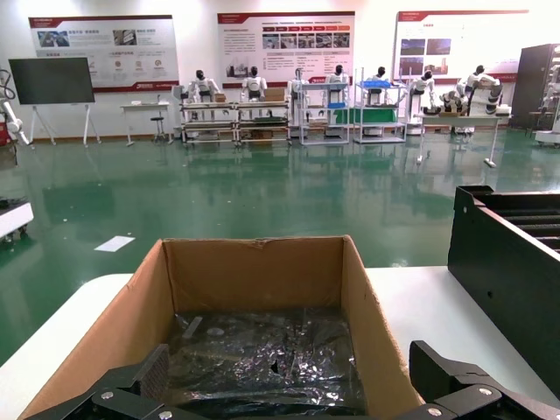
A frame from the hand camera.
| the point at column 72, row 33 depth (m) | 6.40 |
| the point at column 486, row 287 depth estimate (m) | 0.52 |
| the point at column 416, row 108 depth estimate (m) | 6.52 |
| the point at column 175, row 72 minus the point at column 185, row 248 depth (m) | 6.27 |
| the point at column 477, row 56 distance from lens (m) | 6.74 |
